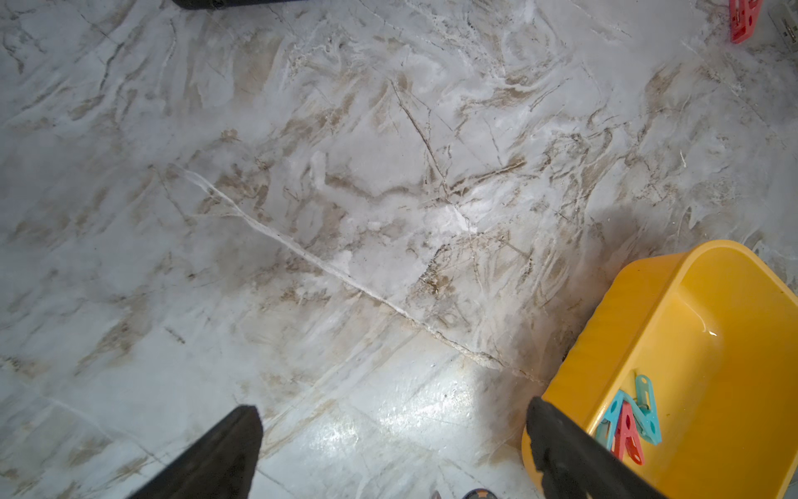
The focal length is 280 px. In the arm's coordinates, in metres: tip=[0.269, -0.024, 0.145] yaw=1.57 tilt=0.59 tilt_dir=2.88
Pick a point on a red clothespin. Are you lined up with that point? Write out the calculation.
Red clothespin: pixel (627, 437)
Spot straight below the gripper: (368, 340)
Error right in the picture ≈ 0.231 m
Error up in the picture ≈ -0.086 m
Picture right, in the arm's axes = (cos(yaw), sin(yaw)) = (cos(1.57), sin(1.57)) = (0.001, 1.000)
Picture up, in the arm's axes = (-sin(yaw), cos(yaw)) = (-1.000, 0.001)
Move = error right * picture right + error up * picture up = 0.231 * (0.001, 1.000) + (-0.086) * (-1.000, 0.001) = (0.086, 0.231) m
Goal = tip + move = (0.269, -0.024) + (0.086, 0.231) = (0.355, 0.207) m
Distance to move = sqrt(0.086^2 + 0.231^2) = 0.246 m
Lined up (within 0.02 m)? 0.246 >= 0.02, so no
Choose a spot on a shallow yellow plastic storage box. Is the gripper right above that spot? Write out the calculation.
Shallow yellow plastic storage box: pixel (694, 321)
Spot straight below the gripper: (368, 340)
Error right in the picture ≈ 0.323 m
Error up in the picture ≈ 0.007 m
Picture right, in the arm's axes = (cos(yaw), sin(yaw)) = (cos(1.57), sin(1.57)) = (0.001, 1.000)
Picture up, in the arm's axes = (-sin(yaw), cos(yaw)) = (-1.000, 0.001)
Move = error right * picture right + error up * picture up = 0.323 * (0.001, 1.000) + 0.007 * (-1.000, 0.001) = (-0.007, 0.323) m
Goal = tip + move = (0.269, -0.024) + (-0.007, 0.323) = (0.262, 0.299) m
Distance to move = sqrt((-0.007)^2 + 0.323^2) = 0.323 m
Lined up (within 0.02 m)? 0.323 >= 0.02, so no
